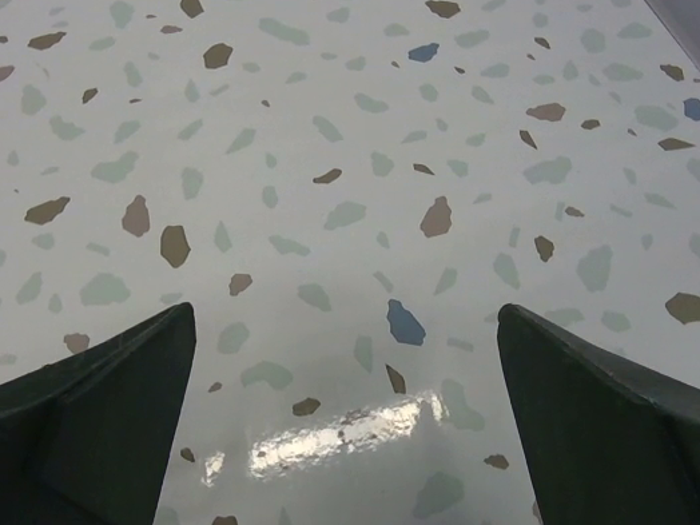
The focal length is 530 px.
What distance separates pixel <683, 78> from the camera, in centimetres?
It's roughly 28.5 cm from the lens.

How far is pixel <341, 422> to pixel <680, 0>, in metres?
It comes to 0.346 m.

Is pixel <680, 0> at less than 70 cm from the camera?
Yes

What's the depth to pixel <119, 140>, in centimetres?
24.8 cm, roughly.

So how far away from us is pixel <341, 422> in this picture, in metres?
Around 0.197 m.

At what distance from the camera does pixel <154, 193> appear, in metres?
Maybe 0.236 m.

